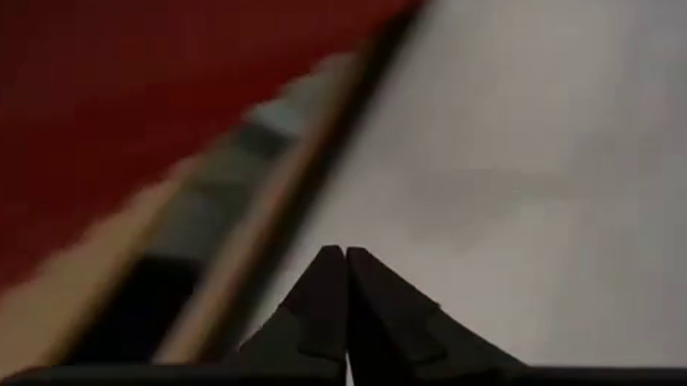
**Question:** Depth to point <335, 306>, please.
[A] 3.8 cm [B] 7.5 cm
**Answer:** [B]

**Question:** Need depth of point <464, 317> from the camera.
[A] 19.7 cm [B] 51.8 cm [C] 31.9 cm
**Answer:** [C]

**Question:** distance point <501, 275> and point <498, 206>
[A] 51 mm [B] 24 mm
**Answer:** [A]

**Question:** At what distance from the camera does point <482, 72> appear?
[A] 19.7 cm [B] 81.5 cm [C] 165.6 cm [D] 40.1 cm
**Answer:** [D]

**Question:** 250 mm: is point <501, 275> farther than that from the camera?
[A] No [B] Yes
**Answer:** [B]

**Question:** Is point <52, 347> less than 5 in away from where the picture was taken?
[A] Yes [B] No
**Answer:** [B]

